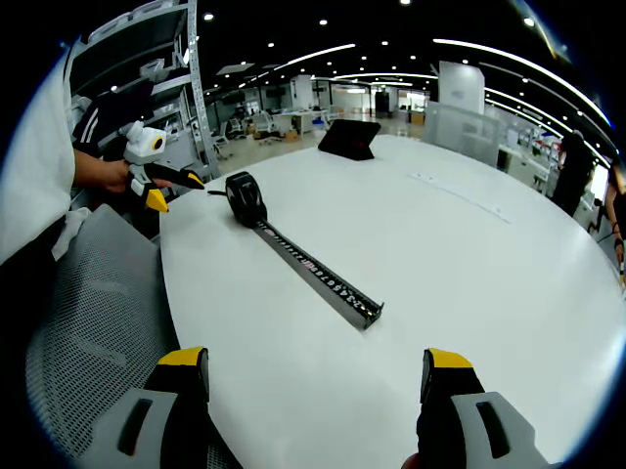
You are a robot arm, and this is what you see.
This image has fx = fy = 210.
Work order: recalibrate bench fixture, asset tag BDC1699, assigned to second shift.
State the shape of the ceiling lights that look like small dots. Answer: Round
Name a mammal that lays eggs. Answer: The platypus is a mammal that lays eggs.
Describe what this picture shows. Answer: A partly extended black tape measure lies on a white table in an office-like room, with gripper fingers at the bottom edge and a person holding another gripper at the left.
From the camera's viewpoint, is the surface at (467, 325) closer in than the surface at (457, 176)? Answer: yes
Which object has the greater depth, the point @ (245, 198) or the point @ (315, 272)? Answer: point @ (245, 198)
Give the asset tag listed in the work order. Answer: BDC1699
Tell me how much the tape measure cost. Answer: Can't tell from the photo.
